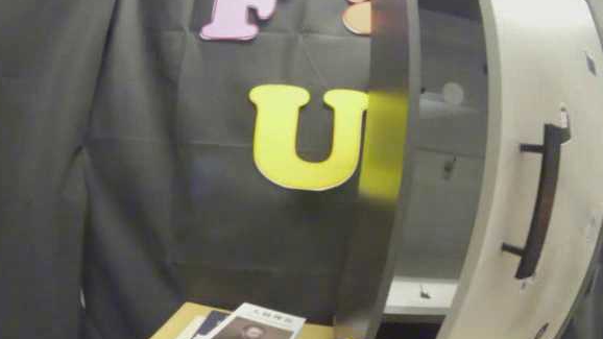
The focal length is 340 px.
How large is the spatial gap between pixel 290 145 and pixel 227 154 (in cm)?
8.6

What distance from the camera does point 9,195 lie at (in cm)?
40.0

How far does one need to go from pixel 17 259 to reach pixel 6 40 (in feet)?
1.480

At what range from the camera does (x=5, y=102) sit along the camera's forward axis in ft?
1.259

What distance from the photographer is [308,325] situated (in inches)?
16.07

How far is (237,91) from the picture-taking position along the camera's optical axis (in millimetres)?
443

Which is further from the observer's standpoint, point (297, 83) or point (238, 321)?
point (297, 83)

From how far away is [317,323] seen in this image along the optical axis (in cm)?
43.4

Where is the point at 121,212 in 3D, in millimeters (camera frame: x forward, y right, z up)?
(503, -304, -80)

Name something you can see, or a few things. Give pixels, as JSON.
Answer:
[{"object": "white cabinet door", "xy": [525, 70]}, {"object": "black bar handle", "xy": [543, 202]}, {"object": "dark side panel", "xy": [388, 154]}, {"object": "pale shelf", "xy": [419, 294]}]

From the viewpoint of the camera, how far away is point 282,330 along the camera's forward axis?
1.012 feet

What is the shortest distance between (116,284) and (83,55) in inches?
19.41

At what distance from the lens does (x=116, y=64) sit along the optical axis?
0.456 m

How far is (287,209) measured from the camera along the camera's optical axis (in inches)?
16.94

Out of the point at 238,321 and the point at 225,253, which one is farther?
the point at 225,253

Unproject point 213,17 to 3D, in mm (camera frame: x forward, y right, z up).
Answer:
(451, -125, 269)

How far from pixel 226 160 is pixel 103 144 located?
0.807 feet
